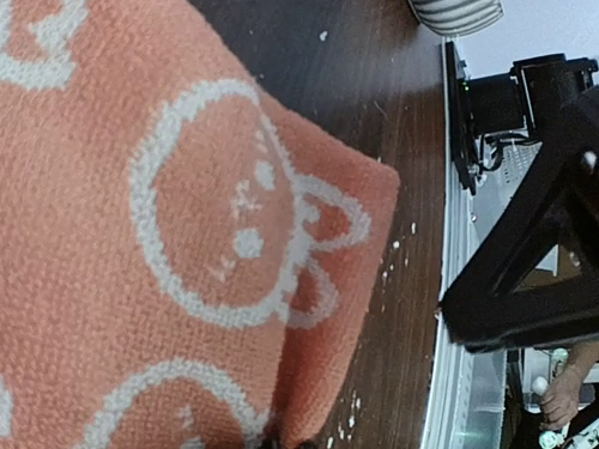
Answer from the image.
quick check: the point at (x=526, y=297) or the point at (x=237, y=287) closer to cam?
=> The point at (x=237, y=287)
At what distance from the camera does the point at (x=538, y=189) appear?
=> Approximately 0.107 m
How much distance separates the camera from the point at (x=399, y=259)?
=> Approximately 0.195 m
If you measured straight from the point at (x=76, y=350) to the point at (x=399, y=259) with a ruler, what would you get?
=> Approximately 0.167 m
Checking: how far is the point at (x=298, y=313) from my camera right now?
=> Approximately 0.093 m
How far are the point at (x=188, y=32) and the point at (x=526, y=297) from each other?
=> Approximately 0.106 m
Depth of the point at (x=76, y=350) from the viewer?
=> Approximately 0.049 m
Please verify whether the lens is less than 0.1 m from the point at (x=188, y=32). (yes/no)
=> Yes
